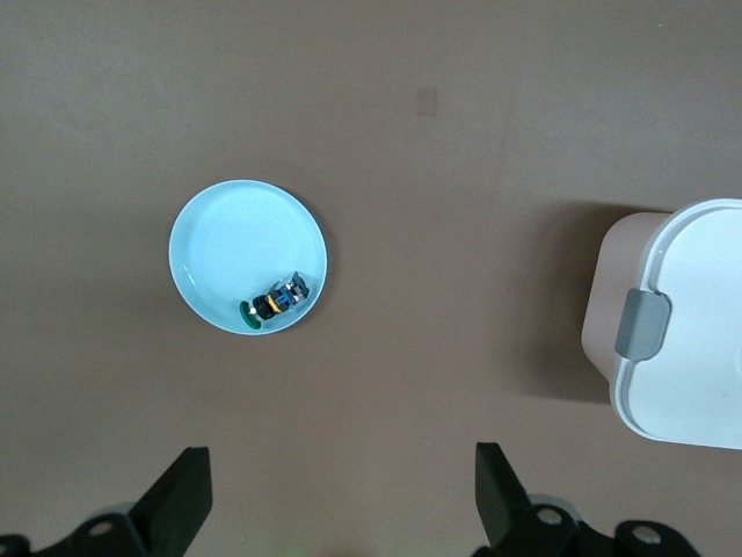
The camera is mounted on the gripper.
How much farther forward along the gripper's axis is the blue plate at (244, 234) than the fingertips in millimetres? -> about 382 millimetres
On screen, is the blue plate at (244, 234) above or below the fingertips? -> above
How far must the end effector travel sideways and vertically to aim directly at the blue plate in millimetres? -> 147 millimetres left and 87 millimetres up
